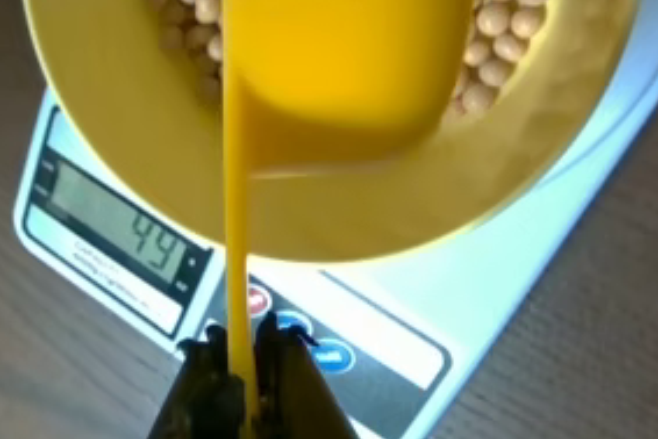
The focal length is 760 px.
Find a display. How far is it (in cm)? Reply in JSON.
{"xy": [122, 224], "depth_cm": 24.6}
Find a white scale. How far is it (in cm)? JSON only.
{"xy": [405, 317], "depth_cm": 20.5}
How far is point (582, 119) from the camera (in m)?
0.120
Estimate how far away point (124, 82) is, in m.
0.173
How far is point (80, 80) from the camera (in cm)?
16.7
